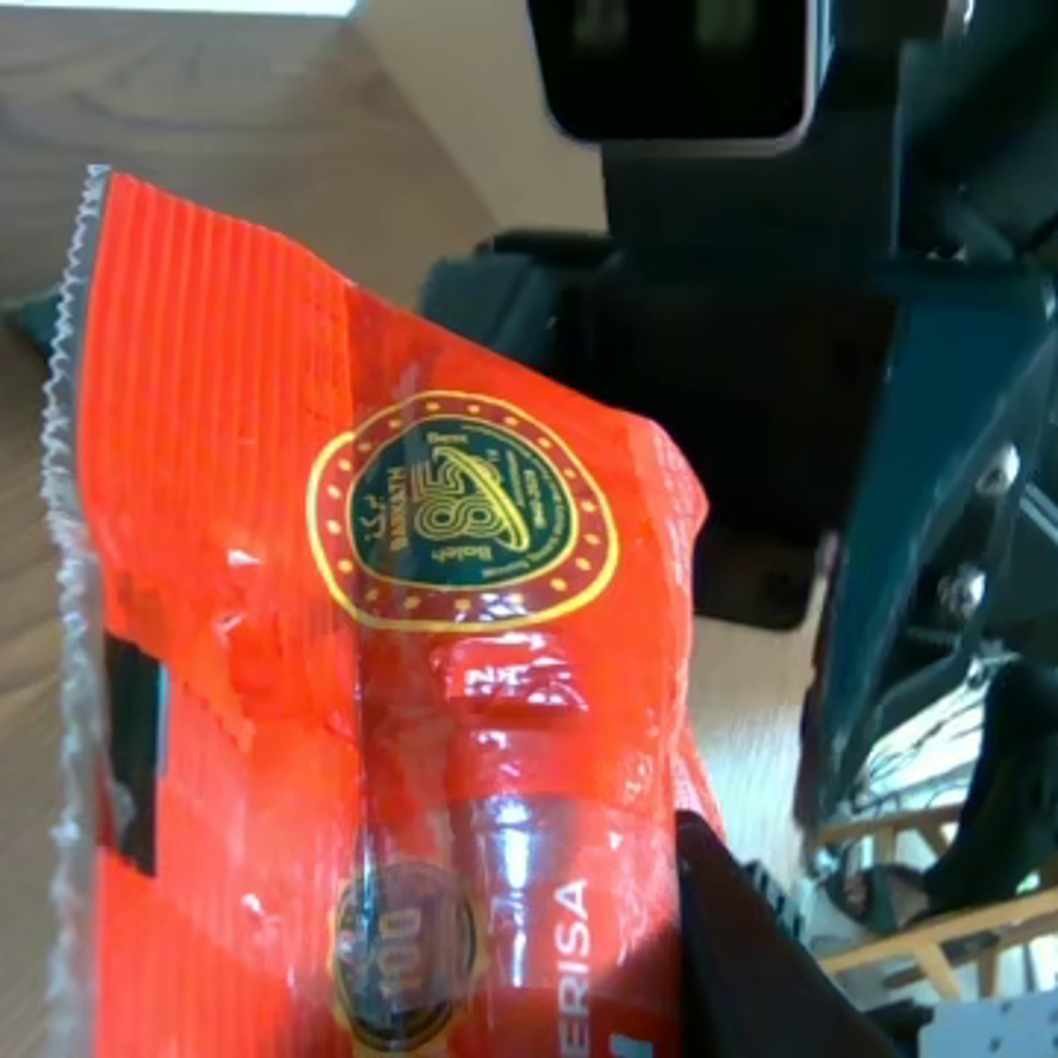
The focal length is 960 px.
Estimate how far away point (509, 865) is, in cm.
6.7
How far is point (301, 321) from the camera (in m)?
0.09
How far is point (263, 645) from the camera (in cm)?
7.1
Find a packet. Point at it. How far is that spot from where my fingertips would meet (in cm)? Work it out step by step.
Where the fingertips would meet: pixel (492, 868), depth ≈ 9.5 cm
Packet: pixel (371, 530), depth ≈ 7.9 cm
Forward = object depth − fingertip depth = 7.9 − 9.5 = -1.6 cm
Right of the fingertips ≈ -1.0 cm
Down from the fingertips ≈ -3.4 cm
Distance = √(forward² + right² + down²) = √((-1.6)² + (-1.0)² + (-3.4)²) = 3.9 cm
